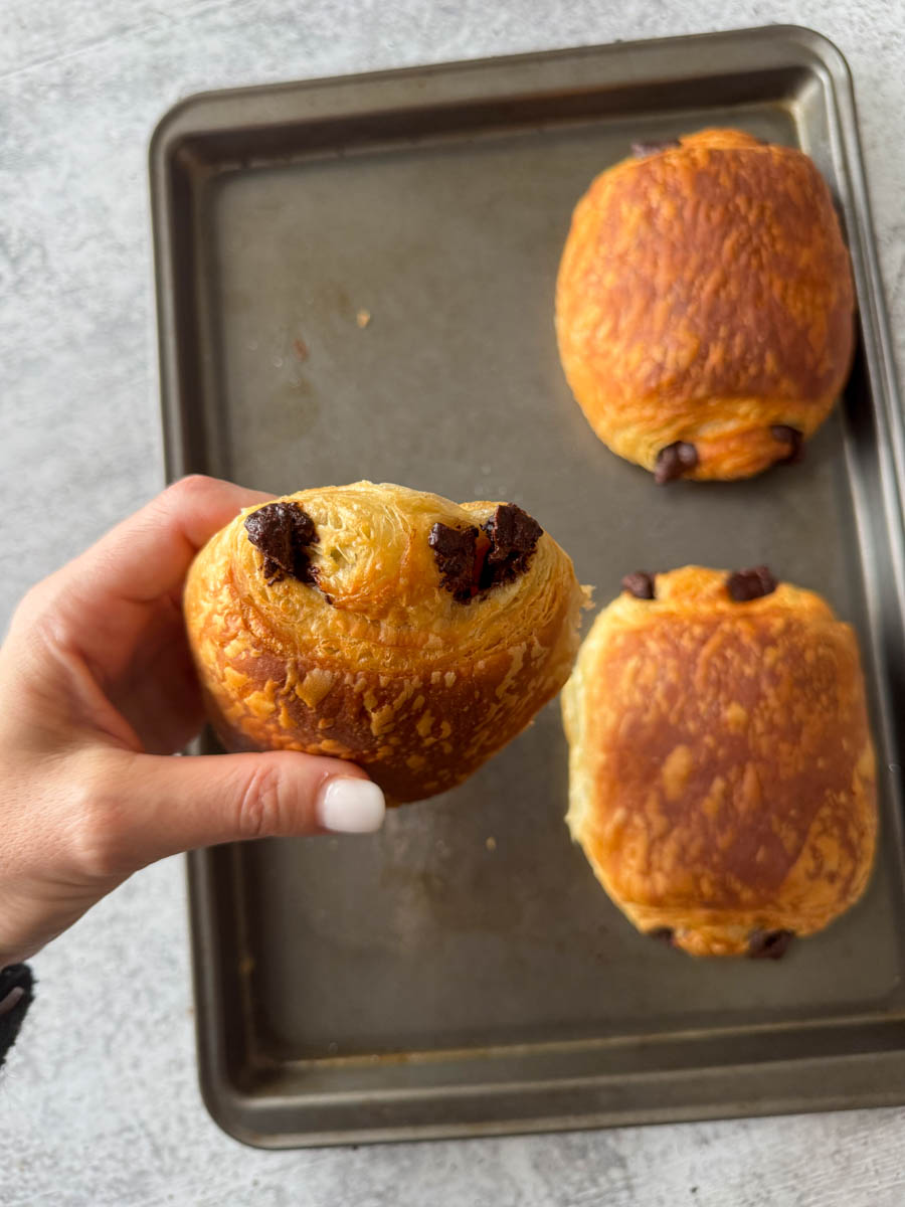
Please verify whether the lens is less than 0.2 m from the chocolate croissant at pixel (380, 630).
No
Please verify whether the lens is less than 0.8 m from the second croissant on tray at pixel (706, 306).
Yes
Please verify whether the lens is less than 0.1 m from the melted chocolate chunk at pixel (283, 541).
No
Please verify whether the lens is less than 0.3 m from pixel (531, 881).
No
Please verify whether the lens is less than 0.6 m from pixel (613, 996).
Yes
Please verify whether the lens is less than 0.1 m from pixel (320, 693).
No
